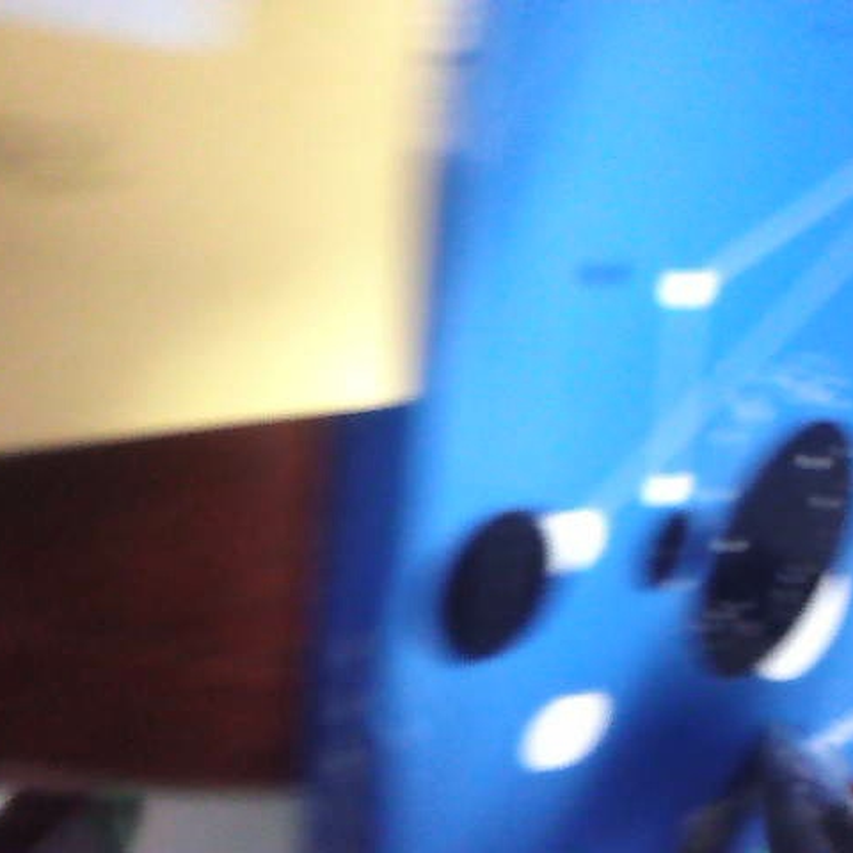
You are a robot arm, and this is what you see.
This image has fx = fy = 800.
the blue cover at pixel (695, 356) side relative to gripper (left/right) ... right
